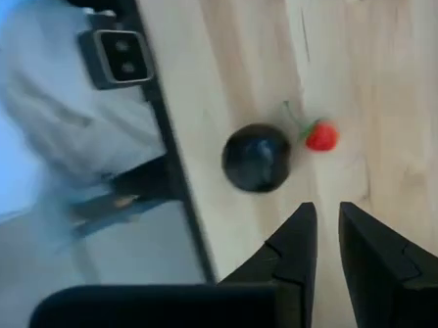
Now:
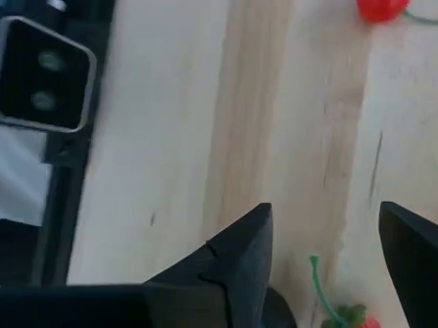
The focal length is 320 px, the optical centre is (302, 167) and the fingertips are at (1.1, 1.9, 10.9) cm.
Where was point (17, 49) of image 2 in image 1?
[107, 46]
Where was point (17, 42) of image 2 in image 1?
[106, 42]
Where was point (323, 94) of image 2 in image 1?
[261, 0]
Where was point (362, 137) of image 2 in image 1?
[291, 17]
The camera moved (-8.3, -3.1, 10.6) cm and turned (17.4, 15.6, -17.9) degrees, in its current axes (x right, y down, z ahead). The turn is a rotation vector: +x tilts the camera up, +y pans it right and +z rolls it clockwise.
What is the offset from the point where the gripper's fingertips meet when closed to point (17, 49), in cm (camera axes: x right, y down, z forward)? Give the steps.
Same point in image 1: (107, 46)
Lens distortion: small
With the camera's turn undone = (107, 46) rotated by (-17.4, -15.6, 17.9) degrees = (33, 62)
Shift in x = 33 - 17 = 16 px
Pixels from centre = 33 - 302 = -269 px
Depth = (focal length · move right - pixels from centre · move ahead) / shift = (320 · (-8.3) - (-269) · 10.6) / 16 = (-2656 - (-2851.4)) / 16 = 195.4 / 16 = 12.2 cm
Right of the camera ≈ -11.1 cm
Down from the camera ≈ -4.5 cm
Offset = (right, down, depth) - fingertips = (-11.1, -4.5, 12.2) - (1.1, 1.9, 10.9) = (-12.2, -6.4, 1.3) cm
Would closing now pinch that exact spot? no
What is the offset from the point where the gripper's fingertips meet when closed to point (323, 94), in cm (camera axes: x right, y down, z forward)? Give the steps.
Same point in image 1: (261, 0)
Lens distortion: small
With the camera's turn undone = (261, 0) rotated by (-17.4, -15.6, 17.9) degrees = (215, 86)
Shift in x = 215 - 323 = -108 px
Pixels from centre = 215 - 302 = -87 px
Depth = (focal length · move right - pixels from centre · move ahead) / shift = (320 · (-8.3) - (-87) · 10.6) / (-108) = (-2656 - (-922.2)) / (-108) = -1733.8 / (-108) = 16.1 cm
Right of the camera = (x - centre x) · depth / focal length = (323 - 302) · 16.1 / 320 = 1.1 cm
Down from the camera = (y - centre y) · depth / focal length = (94 - 167) · 16.1 / 320 = -3.7 cm
Offset = (right, down, depth) - fingertips = (1.1, -3.7, 16.1) - (1.1, 1.9, 10.9) = (0.0, -5.6, 5.2) cm
Would closing now pinch that exact spot? no
